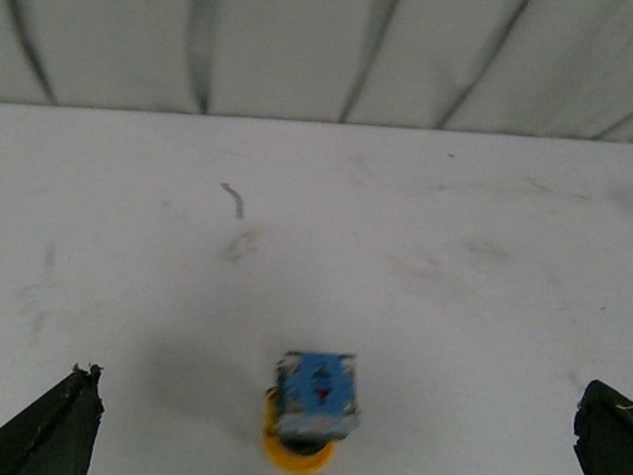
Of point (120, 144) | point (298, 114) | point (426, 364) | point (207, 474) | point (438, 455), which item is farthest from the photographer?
point (298, 114)

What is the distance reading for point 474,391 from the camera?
35.6 cm

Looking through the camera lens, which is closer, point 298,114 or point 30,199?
point 30,199

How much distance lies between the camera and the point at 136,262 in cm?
36.8

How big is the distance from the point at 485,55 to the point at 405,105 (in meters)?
0.069

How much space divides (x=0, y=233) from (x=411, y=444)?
0.927 ft

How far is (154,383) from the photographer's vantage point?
1.051ft

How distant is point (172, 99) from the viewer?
442mm

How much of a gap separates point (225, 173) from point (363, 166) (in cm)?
10.7

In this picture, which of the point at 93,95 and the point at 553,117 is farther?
the point at 553,117

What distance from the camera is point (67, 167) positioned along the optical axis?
1.332 feet

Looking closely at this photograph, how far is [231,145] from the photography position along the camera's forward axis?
0.449m

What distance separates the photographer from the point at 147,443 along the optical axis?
299 mm

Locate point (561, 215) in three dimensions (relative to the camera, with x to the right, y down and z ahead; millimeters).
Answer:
(188, -17, 466)

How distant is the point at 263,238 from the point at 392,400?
13.5 centimetres

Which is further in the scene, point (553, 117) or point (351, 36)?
point (553, 117)

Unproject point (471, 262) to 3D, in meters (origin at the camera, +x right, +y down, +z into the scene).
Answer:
(0.107, 0.018, 0.419)

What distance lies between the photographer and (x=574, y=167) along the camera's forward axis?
1.658 feet

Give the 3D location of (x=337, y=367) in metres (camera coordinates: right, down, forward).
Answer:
(0.009, 0.058, 0.264)

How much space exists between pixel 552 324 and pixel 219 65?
0.939 ft

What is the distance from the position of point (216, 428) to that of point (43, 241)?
16.6 cm

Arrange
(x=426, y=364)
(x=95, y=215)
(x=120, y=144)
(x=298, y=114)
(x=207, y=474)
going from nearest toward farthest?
1. (x=207, y=474)
2. (x=426, y=364)
3. (x=95, y=215)
4. (x=120, y=144)
5. (x=298, y=114)

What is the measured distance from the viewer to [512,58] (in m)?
0.424
